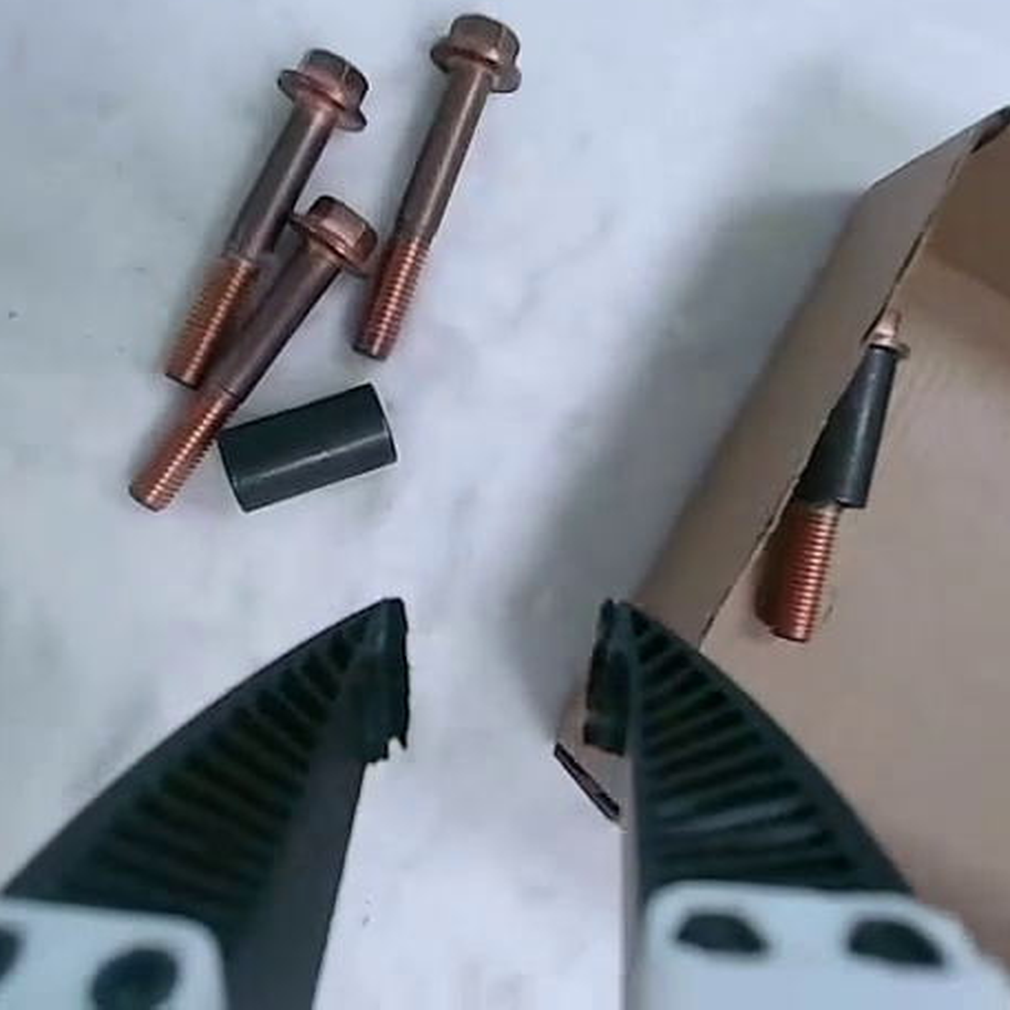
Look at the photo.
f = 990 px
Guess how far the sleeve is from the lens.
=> around 8in
